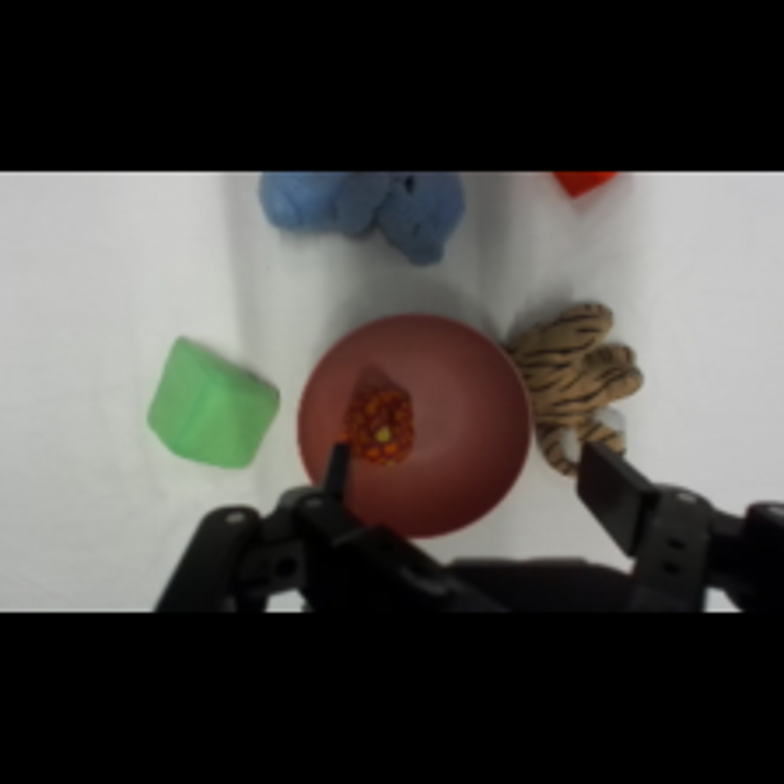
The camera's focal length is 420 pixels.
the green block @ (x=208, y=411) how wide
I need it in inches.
Something like 3.8in.

